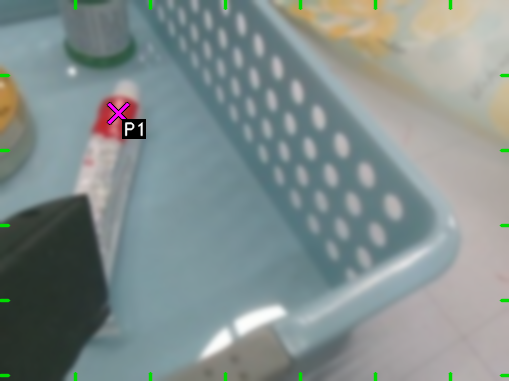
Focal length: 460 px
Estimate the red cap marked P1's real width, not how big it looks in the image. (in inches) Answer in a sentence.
It measures about 0.6 inches.
